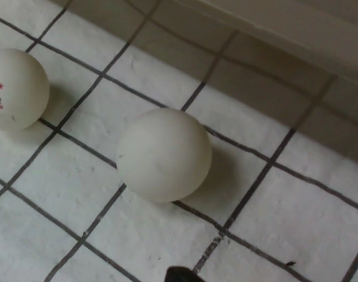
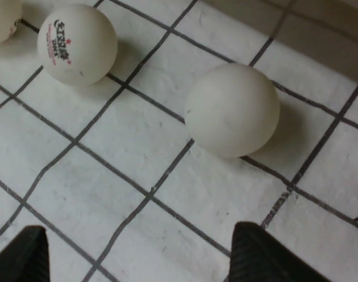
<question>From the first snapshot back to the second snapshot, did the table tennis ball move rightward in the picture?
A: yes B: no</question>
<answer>A</answer>
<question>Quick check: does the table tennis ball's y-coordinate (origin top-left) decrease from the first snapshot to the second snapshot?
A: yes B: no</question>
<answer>A</answer>
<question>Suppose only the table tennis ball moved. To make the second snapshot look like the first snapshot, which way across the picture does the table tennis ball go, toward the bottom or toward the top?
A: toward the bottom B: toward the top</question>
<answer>A</answer>
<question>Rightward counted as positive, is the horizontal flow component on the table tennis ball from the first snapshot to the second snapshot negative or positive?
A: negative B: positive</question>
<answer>B</answer>
